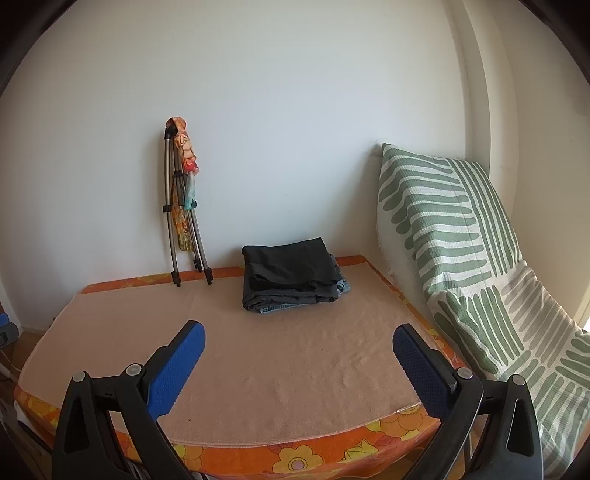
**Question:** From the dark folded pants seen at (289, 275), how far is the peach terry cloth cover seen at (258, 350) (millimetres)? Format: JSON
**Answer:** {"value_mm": 210}

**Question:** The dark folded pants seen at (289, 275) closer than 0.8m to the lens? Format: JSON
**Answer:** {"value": true}

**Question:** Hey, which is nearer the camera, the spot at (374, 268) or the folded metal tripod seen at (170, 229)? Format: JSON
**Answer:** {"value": "folded metal tripod seen at (170, 229)"}

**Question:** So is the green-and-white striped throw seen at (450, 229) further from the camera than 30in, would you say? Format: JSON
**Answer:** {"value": false}

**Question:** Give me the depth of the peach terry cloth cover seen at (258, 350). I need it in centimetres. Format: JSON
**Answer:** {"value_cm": 41.9}

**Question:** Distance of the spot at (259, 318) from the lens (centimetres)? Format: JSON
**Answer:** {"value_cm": 51.3}

